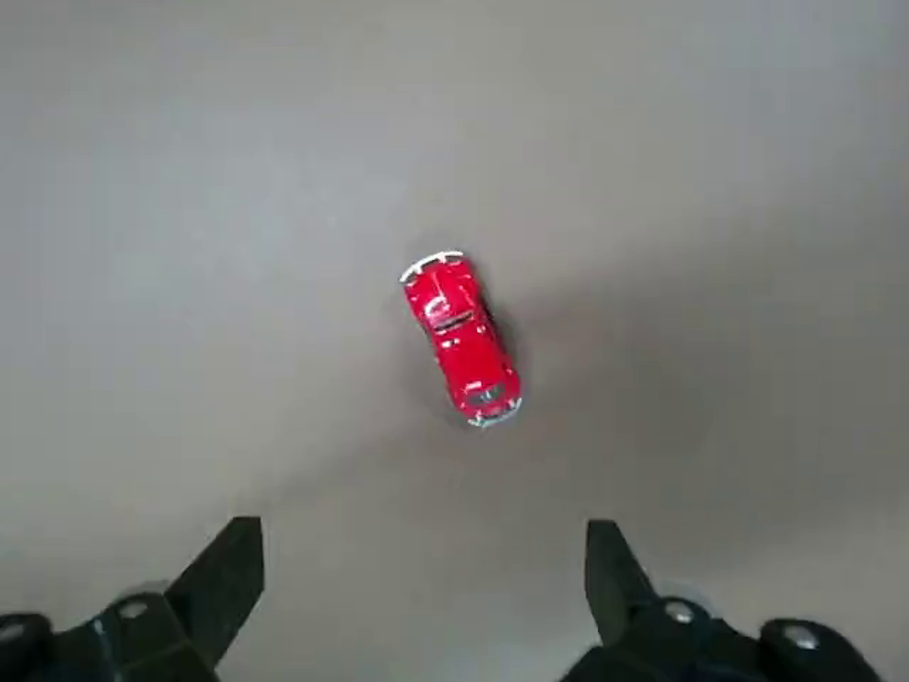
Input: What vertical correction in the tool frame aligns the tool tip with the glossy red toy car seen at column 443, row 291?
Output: Up 0.062 meters
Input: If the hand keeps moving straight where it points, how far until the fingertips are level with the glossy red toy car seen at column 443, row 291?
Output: About 0.199 meters
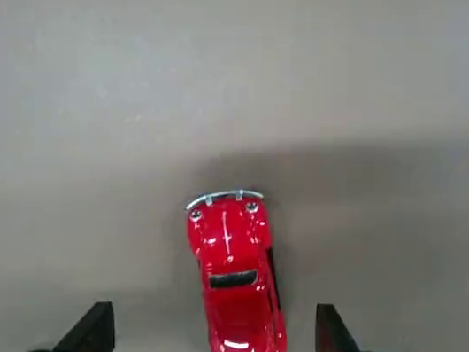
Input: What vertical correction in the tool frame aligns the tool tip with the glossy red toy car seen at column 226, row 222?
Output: Up 0.033 meters
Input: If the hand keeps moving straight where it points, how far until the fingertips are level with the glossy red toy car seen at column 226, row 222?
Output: About 0.034 meters
